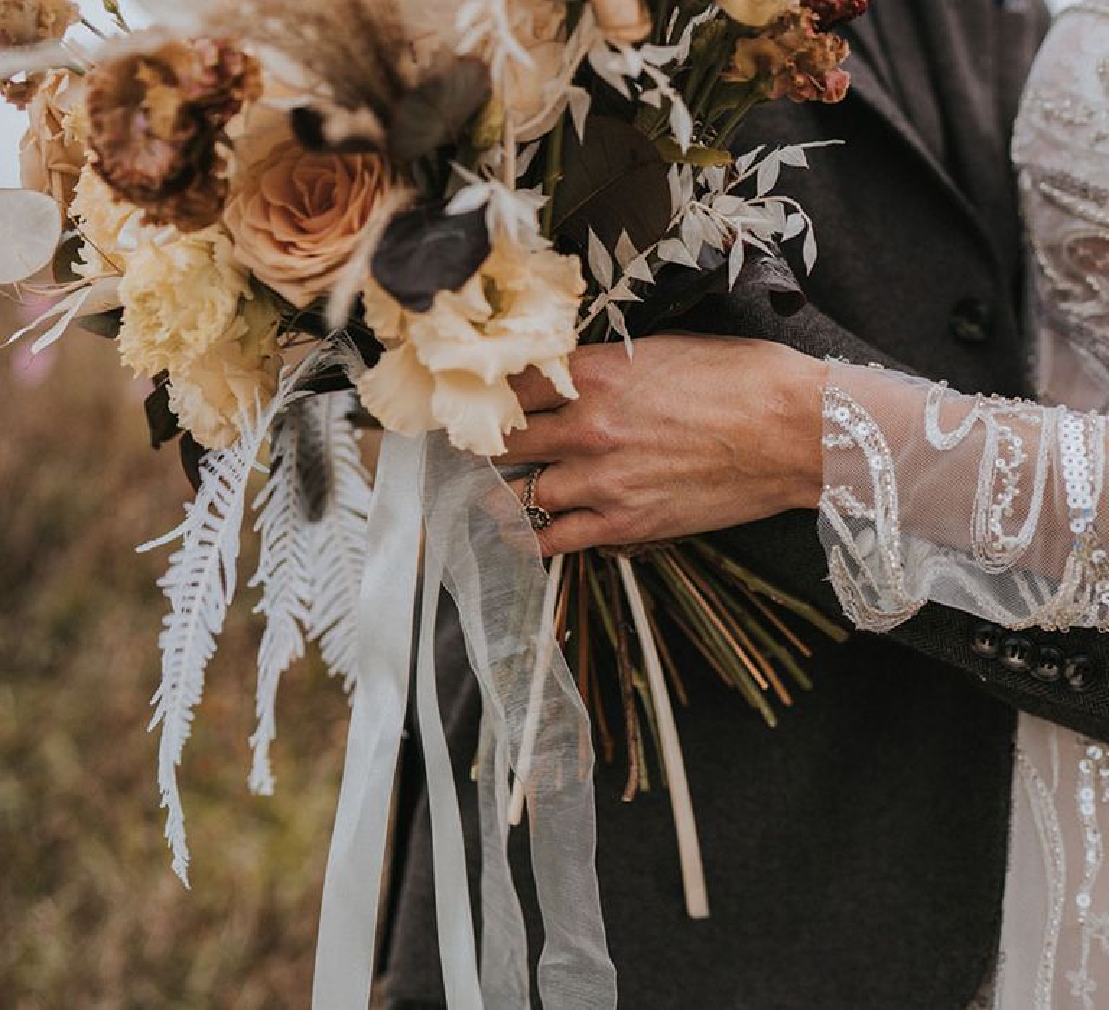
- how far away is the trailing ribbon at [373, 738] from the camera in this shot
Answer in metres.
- 0.856 metres
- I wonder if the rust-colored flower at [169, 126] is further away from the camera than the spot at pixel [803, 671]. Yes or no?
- no
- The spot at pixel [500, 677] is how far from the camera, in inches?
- 33.3 inches
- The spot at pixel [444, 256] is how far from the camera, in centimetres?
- 71.4 centimetres
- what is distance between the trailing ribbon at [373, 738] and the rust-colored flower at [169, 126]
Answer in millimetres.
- 298 millimetres
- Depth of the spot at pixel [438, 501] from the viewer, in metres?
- 0.837 metres
